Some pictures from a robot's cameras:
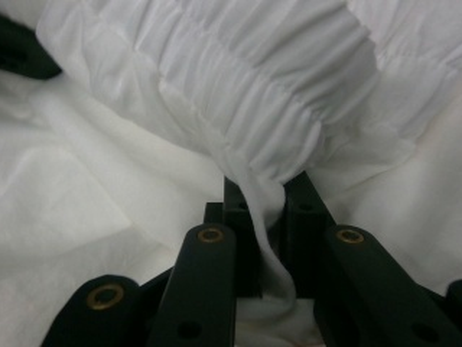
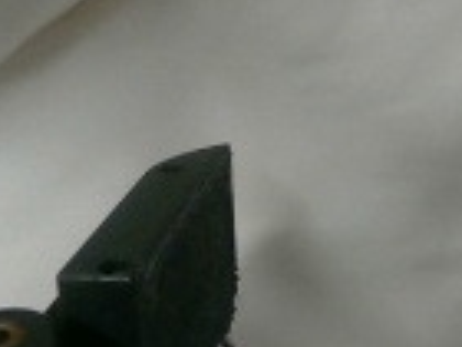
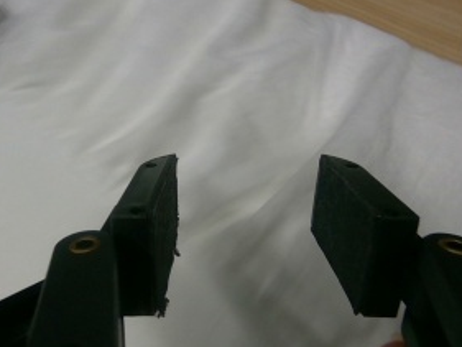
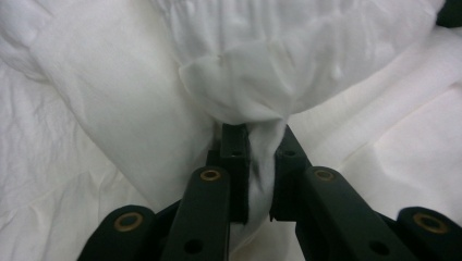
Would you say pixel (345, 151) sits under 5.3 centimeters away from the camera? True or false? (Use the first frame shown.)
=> False.
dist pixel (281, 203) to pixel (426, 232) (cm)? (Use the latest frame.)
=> 3.7
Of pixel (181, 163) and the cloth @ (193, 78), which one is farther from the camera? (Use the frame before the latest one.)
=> cloth @ (193, 78)
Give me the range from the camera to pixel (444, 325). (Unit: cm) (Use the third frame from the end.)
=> 13.8
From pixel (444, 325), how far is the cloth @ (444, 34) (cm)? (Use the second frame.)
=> 8.3
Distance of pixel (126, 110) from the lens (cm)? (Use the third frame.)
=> 21.6
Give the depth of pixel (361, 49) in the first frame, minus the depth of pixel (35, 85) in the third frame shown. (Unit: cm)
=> -15.3
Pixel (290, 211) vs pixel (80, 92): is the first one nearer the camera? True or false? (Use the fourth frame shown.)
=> True.
